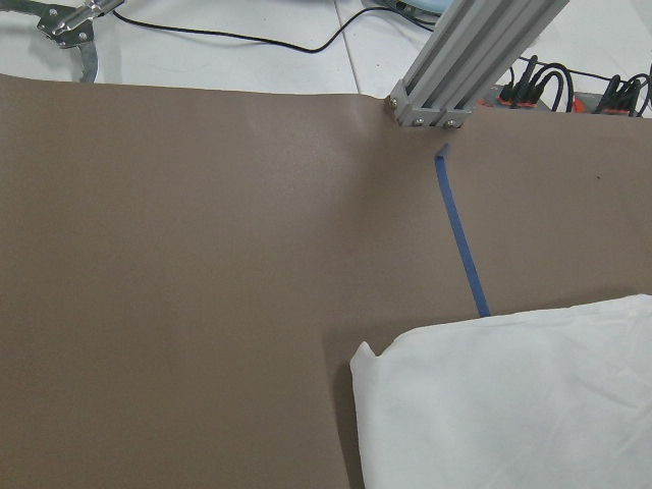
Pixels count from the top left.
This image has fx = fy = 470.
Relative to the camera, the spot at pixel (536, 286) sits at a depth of 15.3 inches.
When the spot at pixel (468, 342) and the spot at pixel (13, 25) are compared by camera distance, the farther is the spot at pixel (13, 25).
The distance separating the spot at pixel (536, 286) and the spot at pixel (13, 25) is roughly 21.0 inches.
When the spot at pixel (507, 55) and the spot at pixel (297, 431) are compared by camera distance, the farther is the spot at pixel (507, 55).
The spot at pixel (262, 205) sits 13.2 inches from the camera.
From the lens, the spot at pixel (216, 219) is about 12.6 inches away.
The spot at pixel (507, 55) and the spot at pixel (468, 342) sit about 8.4 inches from each other.
